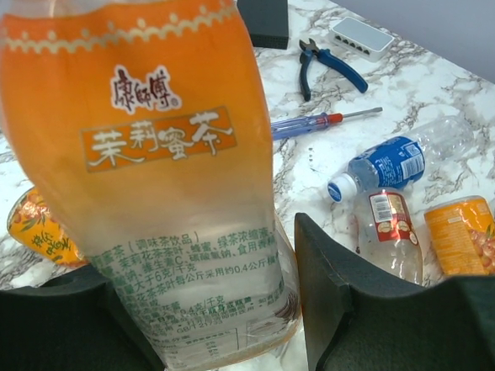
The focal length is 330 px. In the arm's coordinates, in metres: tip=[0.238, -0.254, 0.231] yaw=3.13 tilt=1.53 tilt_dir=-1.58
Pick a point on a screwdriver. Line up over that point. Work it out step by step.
Screwdriver: at (290, 128)
Going straight down, the gripper lands at: (232, 334)
Error right in the picture ≈ 0.071 m
Error up in the picture ≈ 0.263 m
Picture right, in the arm's axes = (cos(yaw), sin(yaw)) = (cos(3.13), sin(3.13)) = (-1.000, 0.012)
Picture up, in the arm's axes = (-sin(yaw), cos(yaw)) = (-0.012, -1.000)
Move = error right × picture right + error up × picture up = 0.071 × (-1.000, 0.012) + 0.263 × (-0.012, -1.000) = (-0.074, -0.262) m
Goal = tip + move = (0.238, -0.254) + (-0.074, -0.262) = (0.164, -0.516) m
Distance to move = √((-0.074)² + (-0.262)²) = 0.272 m
Lined up before the move (within 0.02 m)? 0.272 ≥ 0.02, so no
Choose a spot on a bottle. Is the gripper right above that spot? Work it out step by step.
Bottle: at (396, 162)
Going straight down, the gripper lands at: (232, 334)
Error right in the picture ≈ 0.183 m
Error up in the picture ≈ 0.174 m
Picture right, in the arm's axes = (cos(yaw), sin(yaw)) = (cos(3.13), sin(3.13)) = (-1.000, 0.012)
Picture up, in the arm's axes = (-sin(yaw), cos(yaw)) = (-0.012, -1.000)
Move = error right × picture right + error up × picture up = 0.183 × (-1.000, 0.012) + 0.174 × (-0.012, -1.000) = (-0.185, -0.172) m
Goal = tip + move = (0.238, -0.254) + (-0.185, -0.172) = (0.053, -0.426) m
Distance to move = √((-0.185)² + (-0.172)²) = 0.253 m
Lined up (within 0.02 m)? 0.253 ≥ 0.02, so no
